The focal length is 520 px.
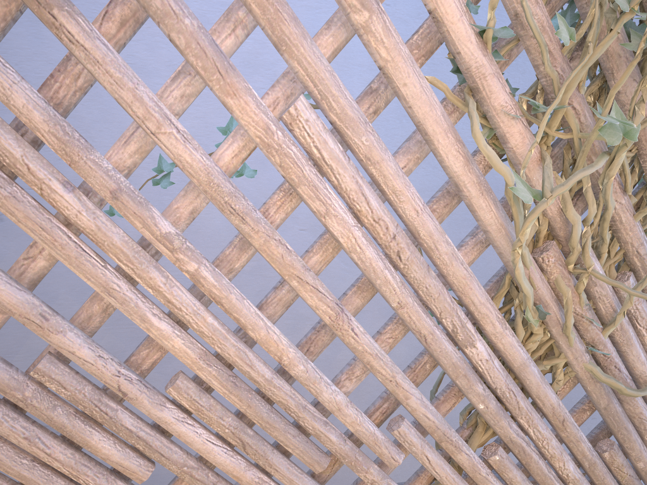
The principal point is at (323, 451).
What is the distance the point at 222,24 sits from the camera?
554 millimetres

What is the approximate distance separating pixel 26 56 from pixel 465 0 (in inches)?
63.9

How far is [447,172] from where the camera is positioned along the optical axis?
0.65 m

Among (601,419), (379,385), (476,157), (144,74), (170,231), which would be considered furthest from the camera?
(601,419)

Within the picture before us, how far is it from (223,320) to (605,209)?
5.15ft

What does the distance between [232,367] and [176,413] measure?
0.36 feet

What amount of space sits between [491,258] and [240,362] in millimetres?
1862

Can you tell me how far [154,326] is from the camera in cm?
59

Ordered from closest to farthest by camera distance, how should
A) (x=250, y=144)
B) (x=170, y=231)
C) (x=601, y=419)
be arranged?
(x=170, y=231), (x=250, y=144), (x=601, y=419)

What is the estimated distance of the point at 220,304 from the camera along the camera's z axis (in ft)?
2.01

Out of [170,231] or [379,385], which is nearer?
[170,231]

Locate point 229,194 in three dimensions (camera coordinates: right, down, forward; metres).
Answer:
(-0.10, -0.28, 0.56)

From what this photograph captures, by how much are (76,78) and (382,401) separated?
534 mm

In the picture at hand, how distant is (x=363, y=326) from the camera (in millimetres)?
2178

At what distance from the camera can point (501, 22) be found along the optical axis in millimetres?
1827

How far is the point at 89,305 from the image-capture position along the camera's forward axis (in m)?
0.62

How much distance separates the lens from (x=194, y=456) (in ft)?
2.28

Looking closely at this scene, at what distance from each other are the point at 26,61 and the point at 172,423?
5.54 feet

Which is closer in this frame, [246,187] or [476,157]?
[476,157]

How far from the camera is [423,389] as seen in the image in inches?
92.7

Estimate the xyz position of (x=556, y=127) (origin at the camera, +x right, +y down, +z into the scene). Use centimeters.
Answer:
(30, -42, 67)

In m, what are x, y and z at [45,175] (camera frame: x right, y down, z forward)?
(-0.27, -0.27, 0.51)

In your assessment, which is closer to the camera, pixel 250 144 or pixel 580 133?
pixel 250 144
